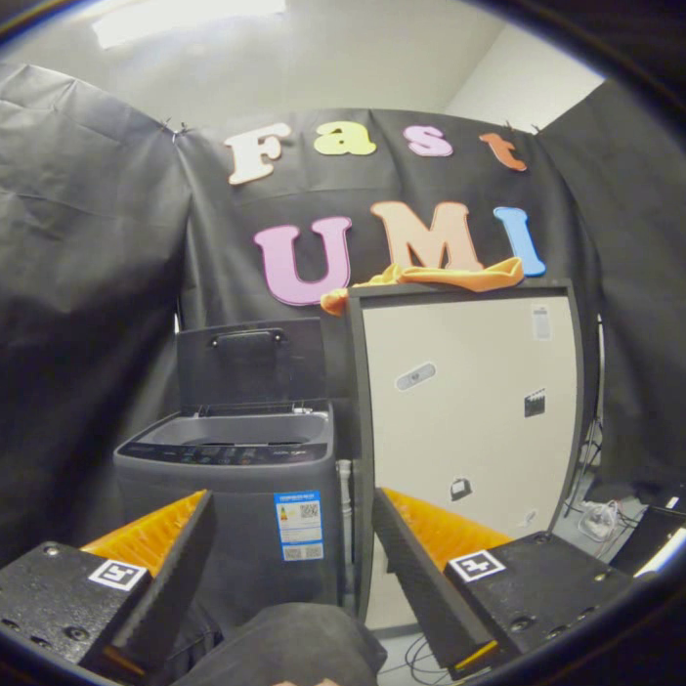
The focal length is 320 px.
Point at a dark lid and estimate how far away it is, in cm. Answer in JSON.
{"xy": [247, 364], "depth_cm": 69.4}
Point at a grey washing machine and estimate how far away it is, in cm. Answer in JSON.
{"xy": [208, 448], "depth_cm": 47.1}
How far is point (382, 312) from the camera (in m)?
0.367
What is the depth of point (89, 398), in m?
0.595
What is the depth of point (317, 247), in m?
0.912
